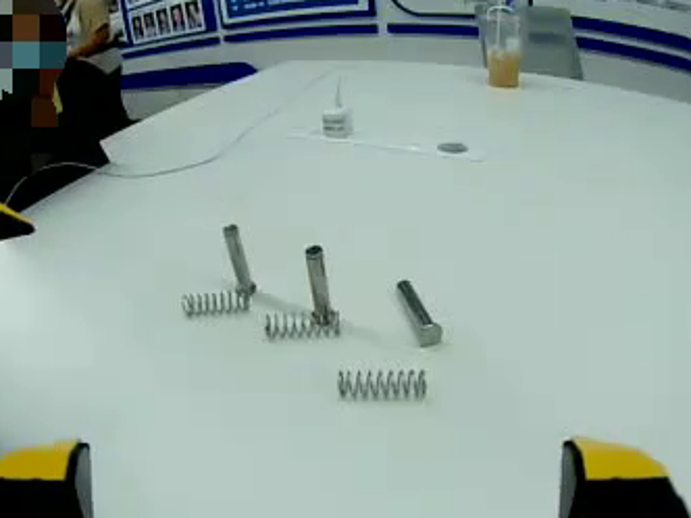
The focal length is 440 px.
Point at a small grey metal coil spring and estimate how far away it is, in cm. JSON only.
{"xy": [388, 383], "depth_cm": 24.4}
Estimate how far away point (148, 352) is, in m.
0.29
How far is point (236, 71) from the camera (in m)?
2.95
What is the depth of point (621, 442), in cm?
18.5
